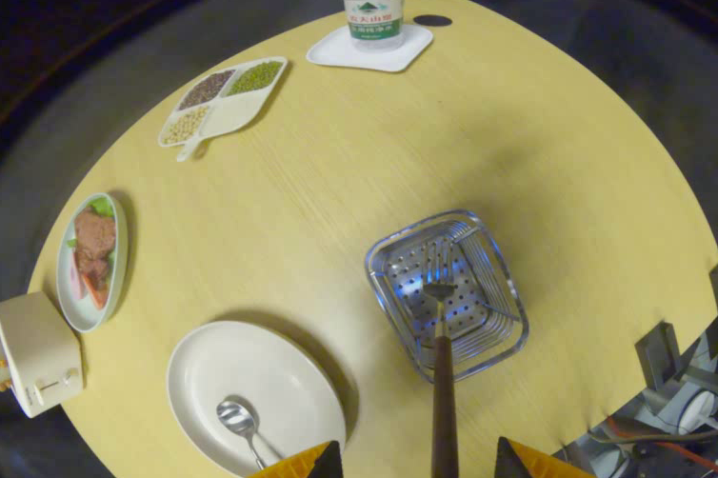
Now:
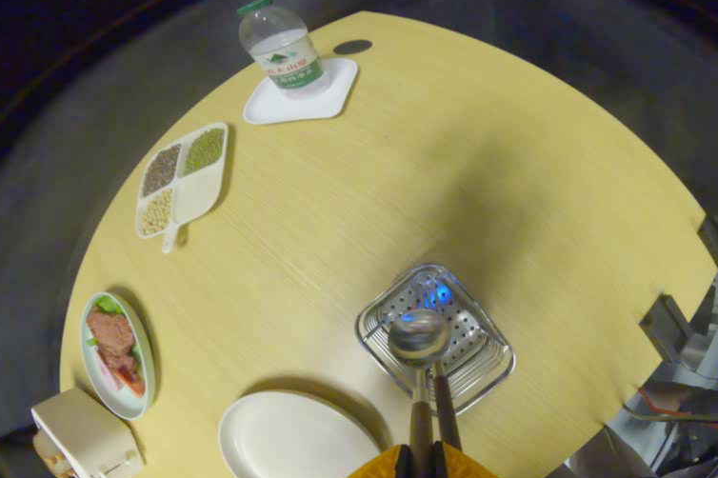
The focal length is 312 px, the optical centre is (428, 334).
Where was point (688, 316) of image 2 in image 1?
[681, 349]
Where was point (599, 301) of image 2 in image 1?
[601, 303]
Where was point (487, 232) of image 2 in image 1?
[512, 209]
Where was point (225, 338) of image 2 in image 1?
[208, 259]
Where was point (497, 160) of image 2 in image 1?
[541, 148]
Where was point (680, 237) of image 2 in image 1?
[693, 272]
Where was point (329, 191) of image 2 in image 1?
[367, 135]
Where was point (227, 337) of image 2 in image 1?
[210, 259]
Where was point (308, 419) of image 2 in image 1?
[269, 362]
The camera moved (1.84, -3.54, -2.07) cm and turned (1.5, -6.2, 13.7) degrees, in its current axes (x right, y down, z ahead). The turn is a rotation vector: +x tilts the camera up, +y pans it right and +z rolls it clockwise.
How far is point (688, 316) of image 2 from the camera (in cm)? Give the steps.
Same point in image 1: (681, 349)
Lens distortion: too large to triangulate
Estimated depth ~ 28.5 cm
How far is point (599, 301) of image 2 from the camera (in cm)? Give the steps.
Same point in image 1: (601, 303)
Lens distortion: too large to triangulate
Estimated depth ~ 28.9 cm
